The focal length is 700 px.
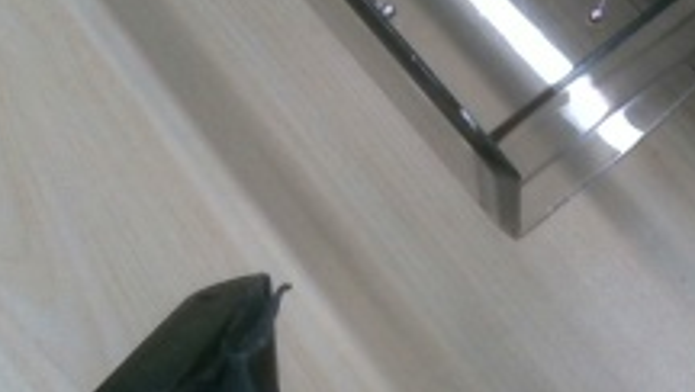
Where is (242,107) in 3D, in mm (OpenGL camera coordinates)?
(-27, 23, -198)

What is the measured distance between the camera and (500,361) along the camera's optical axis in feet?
0.54

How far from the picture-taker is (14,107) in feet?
0.68

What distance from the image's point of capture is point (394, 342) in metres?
0.17

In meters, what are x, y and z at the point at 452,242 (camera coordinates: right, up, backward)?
(0.027, -0.012, -0.175)

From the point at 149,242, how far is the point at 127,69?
0.170ft

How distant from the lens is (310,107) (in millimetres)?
195

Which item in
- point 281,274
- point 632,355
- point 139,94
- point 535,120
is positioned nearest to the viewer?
point 535,120

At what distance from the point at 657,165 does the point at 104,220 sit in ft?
0.47

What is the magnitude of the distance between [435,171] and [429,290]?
32 mm

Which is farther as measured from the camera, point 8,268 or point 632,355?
point 8,268

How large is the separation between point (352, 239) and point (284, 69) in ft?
0.17

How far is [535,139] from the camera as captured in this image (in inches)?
3.32

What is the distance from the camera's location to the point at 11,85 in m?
0.21

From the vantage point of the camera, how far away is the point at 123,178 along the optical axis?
196 millimetres

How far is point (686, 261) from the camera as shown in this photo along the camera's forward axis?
164 mm

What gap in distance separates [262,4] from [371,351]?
0.340ft

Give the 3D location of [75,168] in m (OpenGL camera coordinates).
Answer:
(-0.071, 0.007, -0.199)

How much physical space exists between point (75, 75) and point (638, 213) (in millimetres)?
157

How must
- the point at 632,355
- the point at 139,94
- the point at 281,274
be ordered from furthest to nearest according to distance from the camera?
the point at 139,94 > the point at 281,274 > the point at 632,355

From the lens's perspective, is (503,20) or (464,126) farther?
(503,20)

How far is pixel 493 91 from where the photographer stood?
0.617 feet

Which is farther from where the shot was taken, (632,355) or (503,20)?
(503,20)
